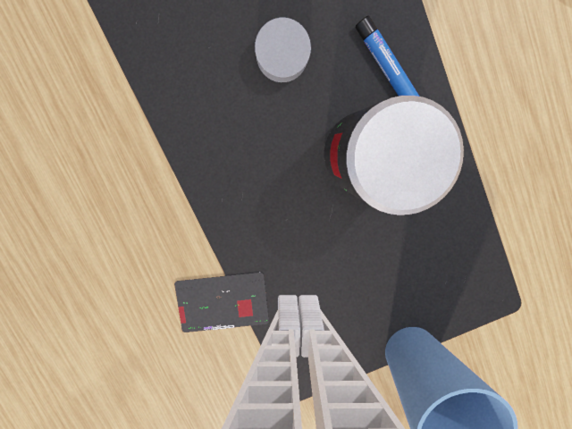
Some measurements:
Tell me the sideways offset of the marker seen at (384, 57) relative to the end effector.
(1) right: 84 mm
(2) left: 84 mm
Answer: (1) right: 84 mm
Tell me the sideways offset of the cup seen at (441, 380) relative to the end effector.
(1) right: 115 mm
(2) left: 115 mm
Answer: (1) right: 115 mm
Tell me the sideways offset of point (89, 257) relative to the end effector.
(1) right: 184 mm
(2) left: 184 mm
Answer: (2) left: 184 mm
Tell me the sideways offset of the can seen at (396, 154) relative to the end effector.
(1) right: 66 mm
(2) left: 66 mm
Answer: (1) right: 66 mm
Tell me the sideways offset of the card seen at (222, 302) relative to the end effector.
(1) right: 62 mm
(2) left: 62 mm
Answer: (2) left: 62 mm
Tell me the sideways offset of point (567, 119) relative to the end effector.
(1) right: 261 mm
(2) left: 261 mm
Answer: (1) right: 261 mm
